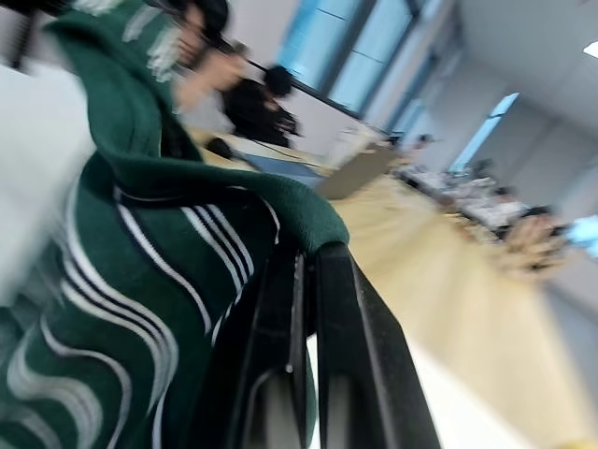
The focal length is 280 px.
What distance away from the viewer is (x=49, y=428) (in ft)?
0.434

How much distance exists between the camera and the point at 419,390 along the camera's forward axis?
2.20 inches

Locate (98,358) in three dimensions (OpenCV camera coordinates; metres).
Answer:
(-0.092, 0.055, 0.129)

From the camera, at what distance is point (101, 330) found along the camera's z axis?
129mm

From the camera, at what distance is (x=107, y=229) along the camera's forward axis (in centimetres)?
13.2

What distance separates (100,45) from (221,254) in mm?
144

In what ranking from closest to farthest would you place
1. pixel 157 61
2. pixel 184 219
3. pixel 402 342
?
pixel 402 342 < pixel 184 219 < pixel 157 61

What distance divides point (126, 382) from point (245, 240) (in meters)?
0.086

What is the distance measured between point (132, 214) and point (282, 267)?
0.310ft

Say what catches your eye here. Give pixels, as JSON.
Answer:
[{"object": "T-shirt", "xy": [140, 252]}]

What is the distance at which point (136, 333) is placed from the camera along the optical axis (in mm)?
126

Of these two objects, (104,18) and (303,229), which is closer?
(303,229)

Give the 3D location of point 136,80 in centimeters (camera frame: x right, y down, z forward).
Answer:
(-9.3, -8.8, 16.0)

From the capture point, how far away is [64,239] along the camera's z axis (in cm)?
14.1

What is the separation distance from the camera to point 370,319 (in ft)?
0.200

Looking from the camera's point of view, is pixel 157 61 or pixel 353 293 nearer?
pixel 353 293

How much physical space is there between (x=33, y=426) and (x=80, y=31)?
205 millimetres

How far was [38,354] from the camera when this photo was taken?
135 mm
